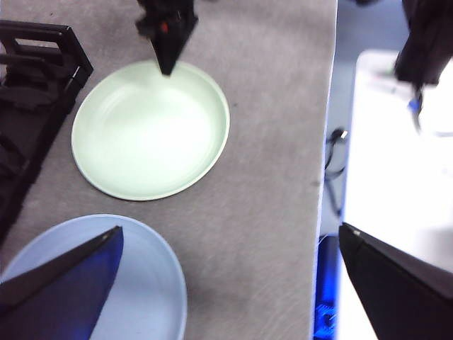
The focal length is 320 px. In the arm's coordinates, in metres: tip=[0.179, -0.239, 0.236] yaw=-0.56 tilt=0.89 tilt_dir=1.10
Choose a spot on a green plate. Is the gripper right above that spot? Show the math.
Green plate: pixel (150, 131)
Spot straight below the gripper: (257, 310)
Gap right in the image ≈ -0.137 m
Gap up in the image ≈ 0.227 m
Image right, in the arm's axes = (cos(yaw), sin(yaw)) = (cos(-0.56), sin(-0.56)) = (0.847, -0.531)
Image up, in the arm's axes = (-sin(yaw), cos(yaw)) = (0.531, 0.847)
Move = gap right × image right + gap up × image up = -0.137 × (0.847, -0.531) + 0.227 × (0.531, 0.847) = (0.004, 0.265) m
Target = tip + move = (0.179, -0.239) + (0.004, 0.265) = (0.183, 0.026) m
Length of the move = √(0.004² + 0.265²) = 0.265 m
Lined up (within 0.02 m)? 0.265 ≥ 0.02, so no
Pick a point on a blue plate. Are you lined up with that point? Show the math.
Blue plate: pixel (145, 307)
Spot straight below the gripper: (257, 310)
Gap right in the image ≈ -0.116 m
Gap up in the image ≈ 0.003 m
Image right, in the arm's axes = (cos(yaw), sin(yaw)) = (cos(-0.56), sin(-0.56)) = (0.847, -0.531)
Image up, in the arm's axes = (-sin(yaw), cos(yaw)) = (0.531, 0.847)
Move = gap right × image right + gap up × image up = -0.116 × (0.847, -0.531) + 0.003 × (0.531, 0.847) = (-0.097, 0.064) m
Target = tip + move = (0.179, -0.239) + (-0.097, 0.064) = (0.082, -0.175) m
Length of the move = √((-0.097)² + 0.064²) = 0.116 m
Lined up (within 0.02 m)? 0.116 ≥ 0.02, so no
